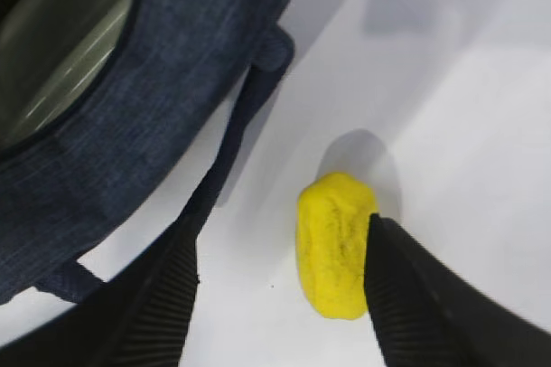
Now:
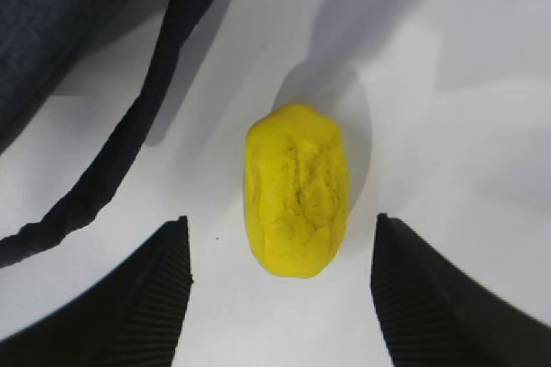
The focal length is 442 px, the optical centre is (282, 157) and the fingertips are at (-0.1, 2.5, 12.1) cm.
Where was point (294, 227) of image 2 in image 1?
[340, 275]
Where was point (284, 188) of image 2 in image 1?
[330, 242]
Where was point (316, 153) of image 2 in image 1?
[356, 213]
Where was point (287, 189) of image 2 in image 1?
[333, 243]
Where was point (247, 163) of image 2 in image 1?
[299, 222]
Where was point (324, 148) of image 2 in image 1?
[362, 209]
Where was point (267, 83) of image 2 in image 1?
[314, 156]
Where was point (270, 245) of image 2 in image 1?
[320, 290]
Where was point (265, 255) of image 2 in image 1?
[316, 299]
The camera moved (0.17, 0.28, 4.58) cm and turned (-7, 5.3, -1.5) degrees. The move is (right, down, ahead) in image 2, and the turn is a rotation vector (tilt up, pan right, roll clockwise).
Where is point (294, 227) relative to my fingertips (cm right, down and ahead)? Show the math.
In image 1: (340, 275)
Lens distortion: small
With the camera's turn undone = (340, 275) rotated by (7, -5.3, 1.5) degrees = (296, 219)
Parallax in y = 219 - 227 = -8 px, too small to triangulate
Depth by eye ≈ 17.0 cm
Right of the camera = (x - centre x) × depth / focal length = (294 - 282) × 17.0 / 442 = 0.5 cm
Down from the camera = (y - centre y) × depth / focal length = (227 - 157) × 17.0 / 442 = 2.7 cm
Offset = (right, down, depth) - fingertips = (0.5, 2.7, 17.0) - (-0.1, 2.5, 12.1) = (0.6, 0.2, 4.9) cm
Would closing now pinch that exact spot? no
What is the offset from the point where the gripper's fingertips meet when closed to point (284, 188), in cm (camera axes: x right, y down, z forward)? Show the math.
In image 1: (330, 242)
Lens distortion: small
With the camera's turn undone = (330, 242) rotated by (7, -5.3, 1.5) degrees = (287, 187)
Parallax in x = 287 - 284 = 3 px, too small to triangulate
Depth by eye ≈ 17.1 cm
Right of the camera = (x - centre x) × depth / focal length = (284 - 282) × 17.1 / 442 = 0.1 cm
Down from the camera = (y - centre y) × depth / focal length = (188 - 157) × 17.1 / 442 = 1.2 cm
Offset = (right, down, depth) - fingertips = (0.1, 1.2, 17.1) - (-0.1, 2.5, 12.1) = (0.2, -1.3, 5.0) cm
Would closing now pinch that exact spot? no
